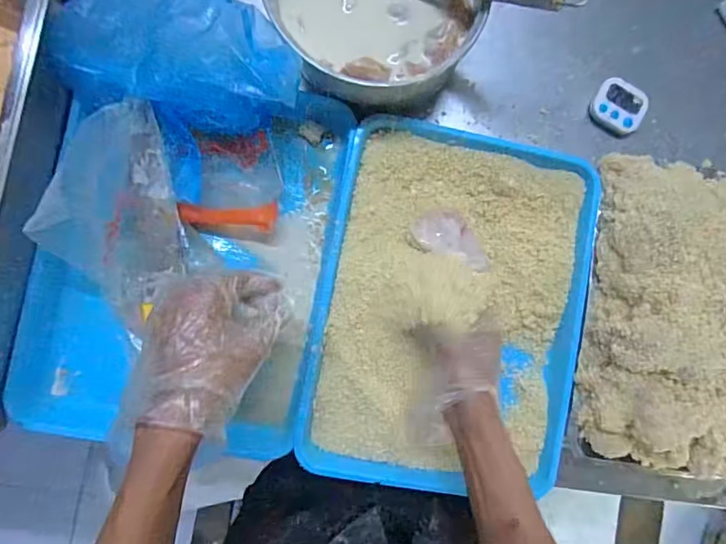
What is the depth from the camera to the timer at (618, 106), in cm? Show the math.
Edges: (596, 92), (643, 119)
True size across the view ≈ 7.1 cm
Size in the image = √((643 - 596)² + (119 - 92)²) = 54 px
Focal length ≈ 500 px
Distance = focal length × true size / size in the image = 500 × 7.1 / 54 = 65.7 cm
